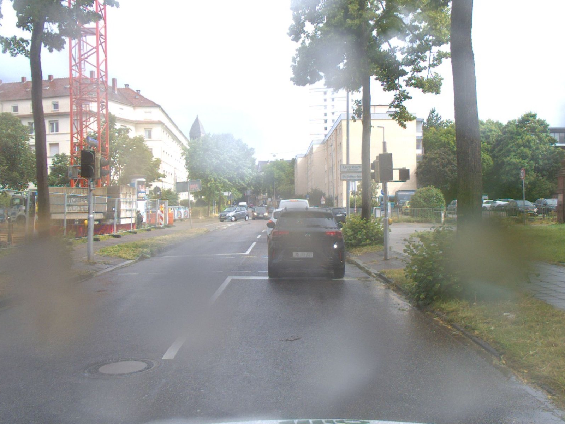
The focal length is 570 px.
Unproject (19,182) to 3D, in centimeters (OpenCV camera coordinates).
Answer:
(-2377, -257, 5201)

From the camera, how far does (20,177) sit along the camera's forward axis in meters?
52.2

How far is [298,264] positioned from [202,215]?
62803 mm

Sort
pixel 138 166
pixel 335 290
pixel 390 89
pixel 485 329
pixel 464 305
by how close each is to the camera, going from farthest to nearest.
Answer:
pixel 138 166
pixel 390 89
pixel 335 290
pixel 464 305
pixel 485 329

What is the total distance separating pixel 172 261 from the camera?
17.6 m

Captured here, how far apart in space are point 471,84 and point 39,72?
31.5 feet

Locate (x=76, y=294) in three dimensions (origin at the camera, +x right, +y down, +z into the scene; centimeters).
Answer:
(-399, 153, 1117)

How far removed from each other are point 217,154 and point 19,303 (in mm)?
66841

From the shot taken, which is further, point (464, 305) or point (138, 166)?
point (138, 166)

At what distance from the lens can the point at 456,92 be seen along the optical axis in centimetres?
931

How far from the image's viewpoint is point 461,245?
29.2ft

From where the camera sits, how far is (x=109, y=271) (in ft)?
50.6

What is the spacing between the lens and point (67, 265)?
13.4 metres

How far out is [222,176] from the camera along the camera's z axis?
7521 cm

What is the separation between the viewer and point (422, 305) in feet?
29.9

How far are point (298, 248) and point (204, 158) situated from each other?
63715 mm

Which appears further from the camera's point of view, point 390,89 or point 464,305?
point 390,89

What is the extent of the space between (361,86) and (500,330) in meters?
16.1

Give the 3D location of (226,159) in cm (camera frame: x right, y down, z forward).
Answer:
(-730, -656, 7451)

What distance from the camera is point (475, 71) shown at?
9.22 m

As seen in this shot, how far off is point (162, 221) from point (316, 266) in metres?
30.5

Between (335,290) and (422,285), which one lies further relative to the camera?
(335,290)

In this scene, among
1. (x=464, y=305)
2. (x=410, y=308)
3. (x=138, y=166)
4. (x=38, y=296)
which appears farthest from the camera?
(x=138, y=166)
